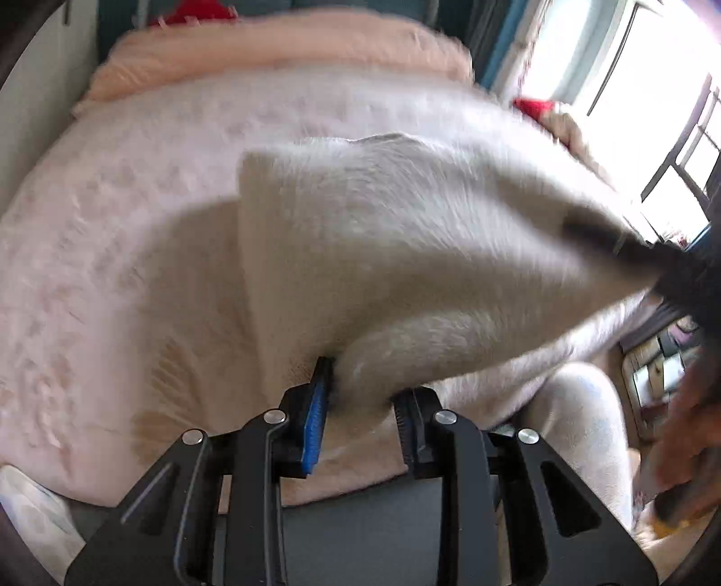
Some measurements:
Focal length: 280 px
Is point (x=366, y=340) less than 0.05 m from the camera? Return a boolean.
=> False
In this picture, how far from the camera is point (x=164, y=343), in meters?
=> 0.167 m
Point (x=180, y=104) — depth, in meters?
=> 0.414 m
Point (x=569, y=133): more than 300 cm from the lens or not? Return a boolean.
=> False
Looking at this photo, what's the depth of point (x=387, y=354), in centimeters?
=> 10.0 cm
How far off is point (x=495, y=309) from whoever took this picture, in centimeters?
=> 11.0 cm
